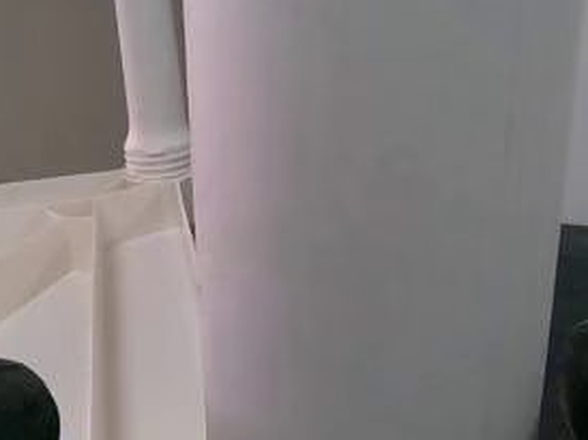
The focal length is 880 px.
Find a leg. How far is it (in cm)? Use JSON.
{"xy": [380, 280], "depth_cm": 7.9}
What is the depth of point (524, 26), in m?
0.073
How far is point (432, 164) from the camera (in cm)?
7.5
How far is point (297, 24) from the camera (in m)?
0.073
